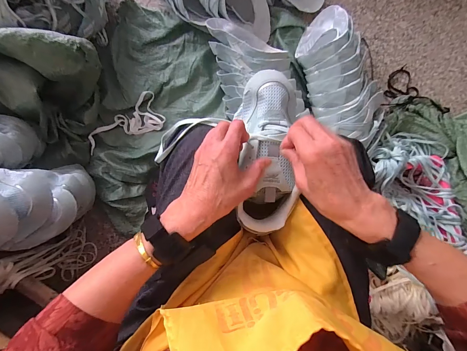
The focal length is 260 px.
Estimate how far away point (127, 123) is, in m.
0.765
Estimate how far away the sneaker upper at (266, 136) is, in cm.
40.1
